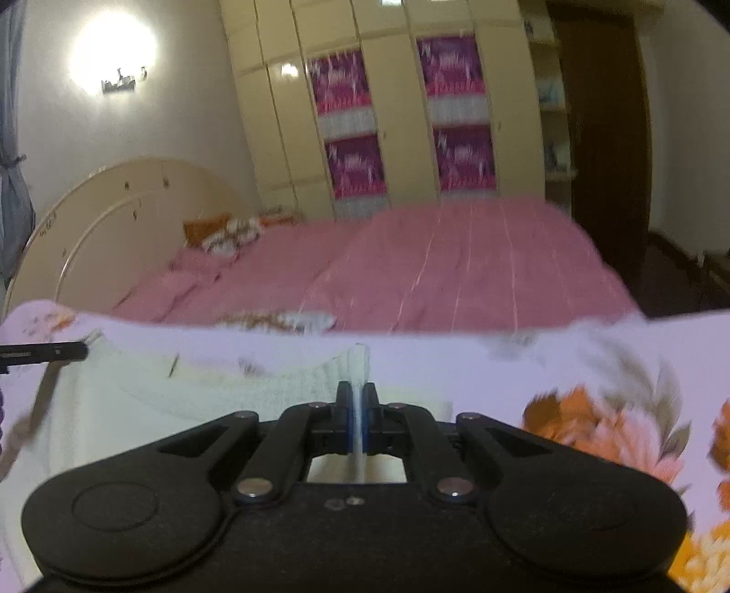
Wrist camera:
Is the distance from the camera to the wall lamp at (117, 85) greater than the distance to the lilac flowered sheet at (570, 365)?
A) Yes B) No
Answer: A
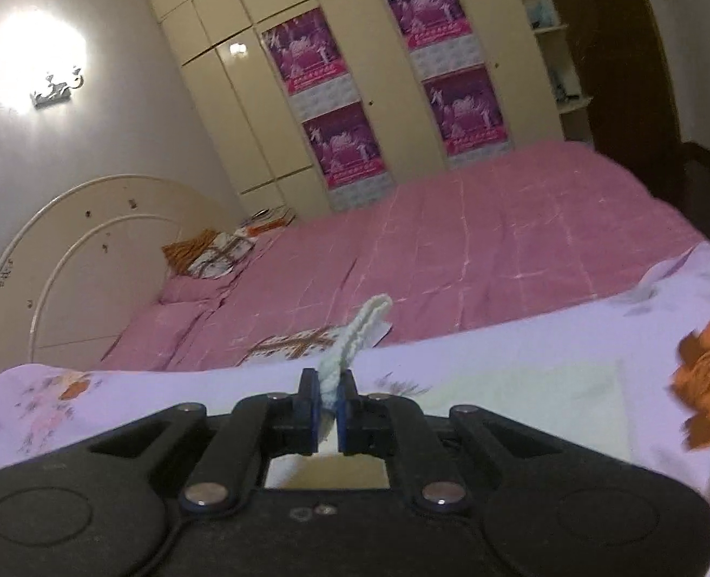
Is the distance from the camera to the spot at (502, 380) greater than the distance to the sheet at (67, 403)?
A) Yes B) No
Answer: B
